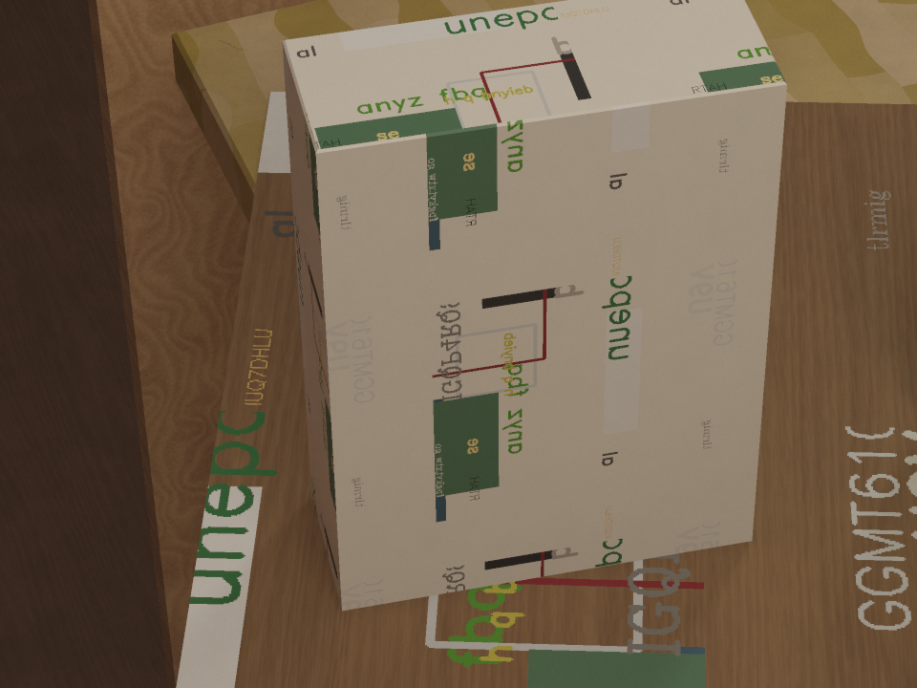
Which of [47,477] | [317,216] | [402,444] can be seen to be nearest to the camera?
[317,216]

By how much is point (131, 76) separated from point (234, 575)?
44.9 centimetres

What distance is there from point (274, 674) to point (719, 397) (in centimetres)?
18.1

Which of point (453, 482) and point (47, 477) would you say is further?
point (47, 477)

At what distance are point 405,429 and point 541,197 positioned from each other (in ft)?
0.337

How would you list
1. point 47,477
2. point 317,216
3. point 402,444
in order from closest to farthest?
point 317,216, point 402,444, point 47,477

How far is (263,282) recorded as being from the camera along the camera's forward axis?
1178 millimetres

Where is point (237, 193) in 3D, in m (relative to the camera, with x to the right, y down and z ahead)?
(-0.094, -0.064, 1.257)

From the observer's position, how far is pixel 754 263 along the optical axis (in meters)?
0.977

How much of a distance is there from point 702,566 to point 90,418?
1.408m

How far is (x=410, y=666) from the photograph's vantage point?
3.366 feet

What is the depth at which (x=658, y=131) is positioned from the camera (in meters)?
0.931

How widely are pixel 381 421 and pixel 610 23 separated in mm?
153

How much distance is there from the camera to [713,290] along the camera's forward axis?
3.220ft

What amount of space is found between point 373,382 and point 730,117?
0.485ft

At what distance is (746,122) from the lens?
0.937 metres

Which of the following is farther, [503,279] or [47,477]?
[47,477]

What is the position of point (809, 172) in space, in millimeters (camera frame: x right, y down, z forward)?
(145, -71, 1225)

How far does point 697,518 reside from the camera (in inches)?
41.47

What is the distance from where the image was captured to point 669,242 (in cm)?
96.3

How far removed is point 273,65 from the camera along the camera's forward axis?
128.7cm

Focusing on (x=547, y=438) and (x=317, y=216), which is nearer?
(x=317, y=216)

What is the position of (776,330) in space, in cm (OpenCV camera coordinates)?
(12.4, -0.5, 115.3)
